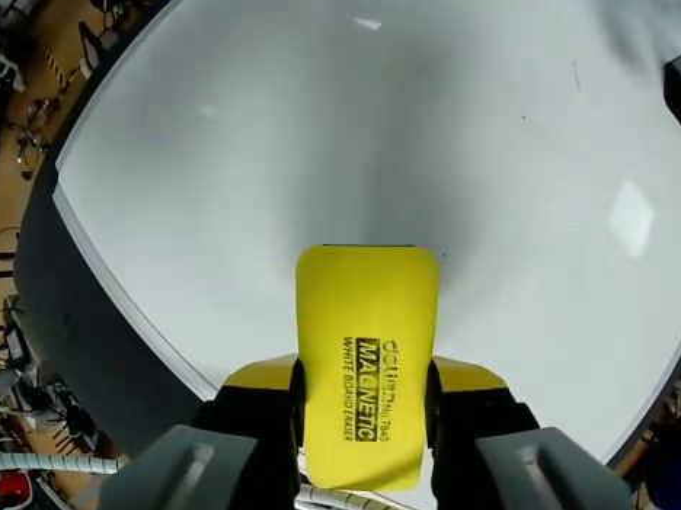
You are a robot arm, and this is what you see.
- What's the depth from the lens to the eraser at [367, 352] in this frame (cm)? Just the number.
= 9.4
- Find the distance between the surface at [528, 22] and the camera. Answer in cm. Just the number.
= 14.7
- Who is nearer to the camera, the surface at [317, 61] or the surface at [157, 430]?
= surface at [317, 61]
